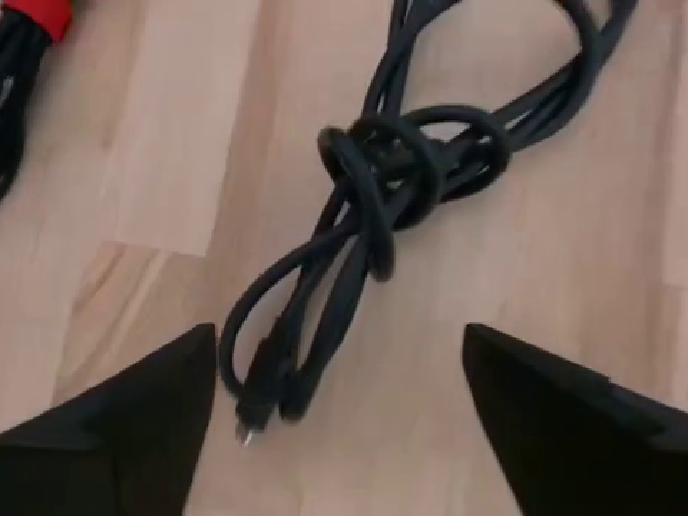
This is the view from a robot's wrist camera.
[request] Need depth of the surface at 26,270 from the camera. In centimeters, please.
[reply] In this image, the depth of the surface at 26,270 is roughly 16.2 centimeters.
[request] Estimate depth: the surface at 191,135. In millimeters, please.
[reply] The surface at 191,135 lies at roughly 164 millimeters from the camera.
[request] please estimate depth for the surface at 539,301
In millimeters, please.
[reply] Measured from the camera, the surface at 539,301 is 143 millimeters away.
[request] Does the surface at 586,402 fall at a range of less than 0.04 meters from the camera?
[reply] no
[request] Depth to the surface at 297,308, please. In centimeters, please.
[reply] From the viewpoint of this photo, the surface at 297,308 is 13.3 centimeters away.
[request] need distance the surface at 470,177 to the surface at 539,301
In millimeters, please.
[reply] Taking depth into account, the surface at 470,177 and the surface at 539,301 are 43 millimeters apart.
